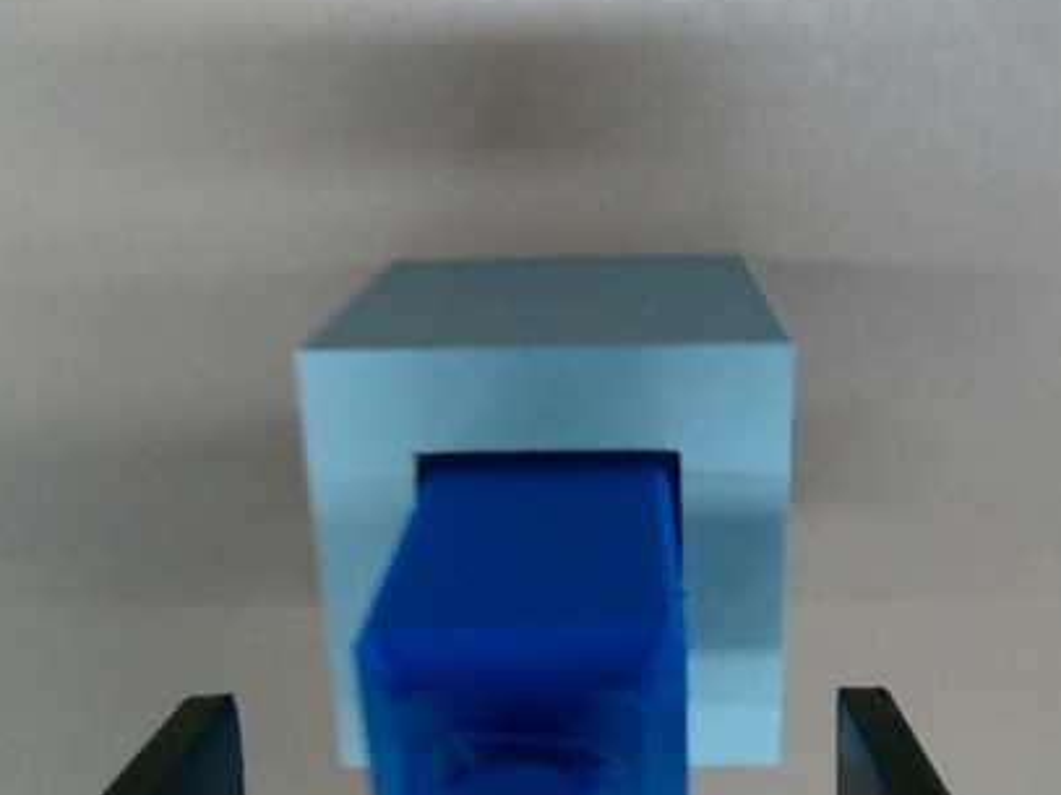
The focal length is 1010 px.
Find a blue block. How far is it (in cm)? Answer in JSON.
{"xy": [522, 647], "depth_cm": 13.5}
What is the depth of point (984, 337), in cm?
26.0
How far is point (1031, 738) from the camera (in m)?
0.296
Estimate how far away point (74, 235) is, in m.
0.255
